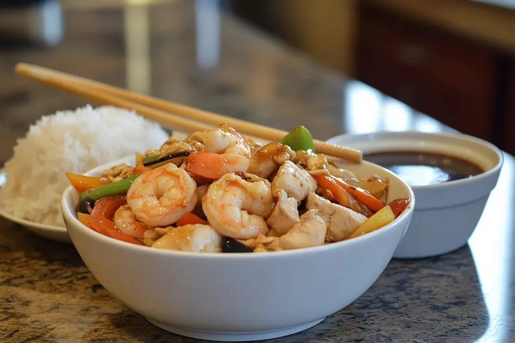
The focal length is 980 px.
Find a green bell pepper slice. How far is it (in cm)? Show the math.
Position in the image: (109, 188)
Edge pixels: (80, 198), (140, 174)
Size in pixels = √((140 - 80)² + (198 - 174)²) = 65 px
Real size ≈ 3.1 cm
Depth = focal length · real size / size in pixels = 980 · 3.1 / 65 = 46.7 cm
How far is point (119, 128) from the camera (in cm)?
59.1
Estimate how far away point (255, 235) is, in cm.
42.6
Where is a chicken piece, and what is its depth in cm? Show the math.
Position in the image: (191, 239)
Edge pixels: (155, 240), (221, 239)
Size in pixels = √((221 - 155)² + (240 - 239)²) = 66 px
Real size ≈ 2.8 cm
Depth = focal length · real size / size in pixels = 980 · 2.8 / 66 = 41.6 cm
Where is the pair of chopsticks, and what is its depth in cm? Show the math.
Position in the image: (167, 109)
Edge pixels: (15, 68), (360, 158)
Size in pixels = √((360 - 15)² + (158 - 68)²) = 357 px
Real size ≈ 21.9 cm
Depth = focal length · real size / size in pixels = 980 · 21.9 / 357 = 60.1 cm
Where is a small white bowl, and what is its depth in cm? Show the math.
Position in the image: (443, 199)
Edge pixels: (404, 133), (468, 237)
Size in pixels = √((468 - 404)² + (237 - 133)²) = 122 px
Real size ≈ 6.6 cm
Depth = focal length · real size / size in pixels = 980 · 6.6 / 122 = 53.0 cm
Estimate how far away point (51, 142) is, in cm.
57.0
